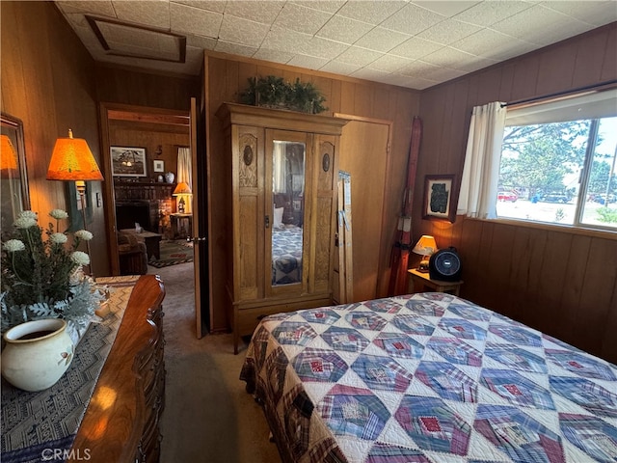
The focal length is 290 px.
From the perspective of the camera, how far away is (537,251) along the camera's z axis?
2.36 m

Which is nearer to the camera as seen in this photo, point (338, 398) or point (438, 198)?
point (338, 398)

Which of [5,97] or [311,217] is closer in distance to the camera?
[5,97]

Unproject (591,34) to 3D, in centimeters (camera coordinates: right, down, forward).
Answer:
(195, -136, 202)

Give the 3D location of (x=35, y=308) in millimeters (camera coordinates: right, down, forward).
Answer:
(-862, 242, 922)

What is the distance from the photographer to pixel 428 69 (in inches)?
110

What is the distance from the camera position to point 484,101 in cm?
273

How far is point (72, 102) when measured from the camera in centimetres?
222

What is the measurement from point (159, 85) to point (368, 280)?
3.19 meters

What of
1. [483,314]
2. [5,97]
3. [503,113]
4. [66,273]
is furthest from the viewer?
[503,113]

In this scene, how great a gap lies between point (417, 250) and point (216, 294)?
7.00ft

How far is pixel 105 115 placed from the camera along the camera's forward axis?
9.77ft

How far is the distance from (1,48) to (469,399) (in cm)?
245

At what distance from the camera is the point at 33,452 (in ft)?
2.19

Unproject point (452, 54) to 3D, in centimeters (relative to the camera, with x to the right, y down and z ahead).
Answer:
(122, -149, 247)

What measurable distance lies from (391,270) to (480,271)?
1014 mm

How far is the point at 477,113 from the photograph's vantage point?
8.78ft

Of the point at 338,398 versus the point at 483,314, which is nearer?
the point at 338,398

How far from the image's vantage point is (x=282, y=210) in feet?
8.43

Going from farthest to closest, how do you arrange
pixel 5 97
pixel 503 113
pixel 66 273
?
pixel 503 113, pixel 5 97, pixel 66 273

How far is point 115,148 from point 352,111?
596 cm

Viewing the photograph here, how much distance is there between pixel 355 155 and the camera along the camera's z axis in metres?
3.23

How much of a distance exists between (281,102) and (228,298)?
6.17ft
